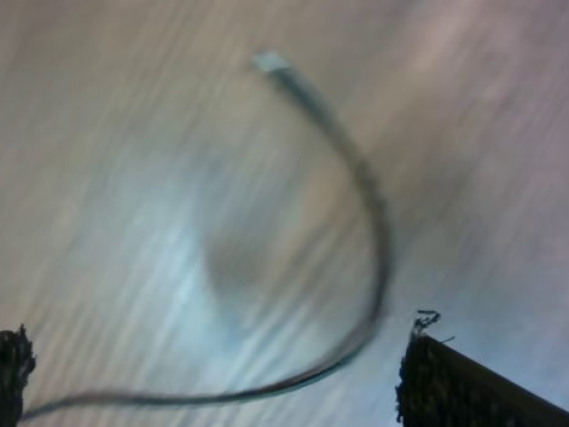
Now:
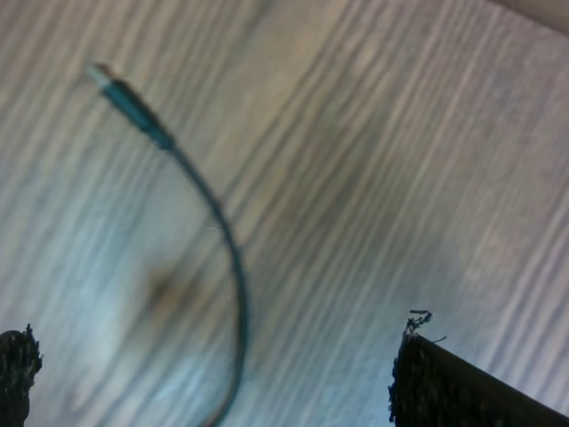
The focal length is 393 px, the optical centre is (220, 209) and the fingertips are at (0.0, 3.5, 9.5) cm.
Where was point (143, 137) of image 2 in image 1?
[294, 110]
